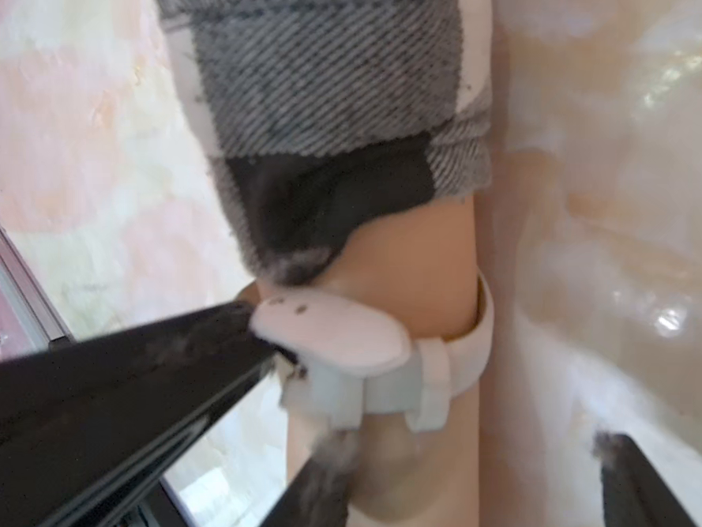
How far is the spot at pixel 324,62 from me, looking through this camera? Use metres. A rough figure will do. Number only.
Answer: 0.07
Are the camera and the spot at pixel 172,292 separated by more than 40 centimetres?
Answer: nope
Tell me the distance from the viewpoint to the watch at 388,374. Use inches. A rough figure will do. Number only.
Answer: 3
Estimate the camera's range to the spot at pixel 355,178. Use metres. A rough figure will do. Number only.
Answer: 0.08
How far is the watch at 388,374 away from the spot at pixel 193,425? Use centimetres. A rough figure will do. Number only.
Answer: 3
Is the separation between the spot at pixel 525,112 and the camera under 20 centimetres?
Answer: yep
